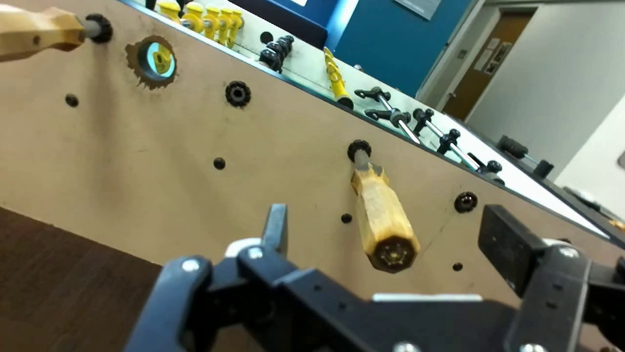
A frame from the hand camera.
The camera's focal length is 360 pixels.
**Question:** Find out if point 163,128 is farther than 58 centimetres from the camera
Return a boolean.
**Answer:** False

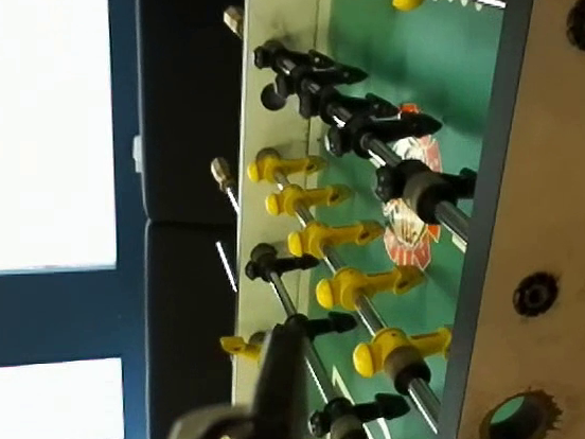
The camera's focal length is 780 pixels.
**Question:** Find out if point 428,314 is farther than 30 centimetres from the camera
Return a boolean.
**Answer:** True

